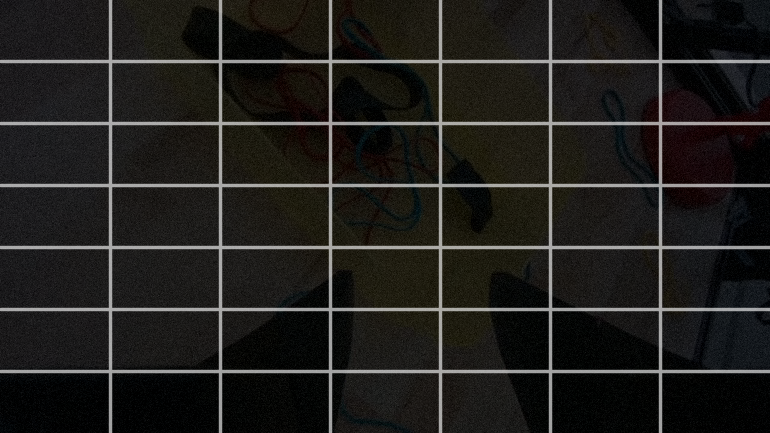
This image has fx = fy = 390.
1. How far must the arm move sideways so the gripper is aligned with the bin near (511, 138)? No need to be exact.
9 centimeters to the right, more or less.
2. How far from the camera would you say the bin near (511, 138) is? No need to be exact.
About 32 centimeters.
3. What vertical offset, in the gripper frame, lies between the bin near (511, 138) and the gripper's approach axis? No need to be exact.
1 centimeter up relative to the gripper axis.
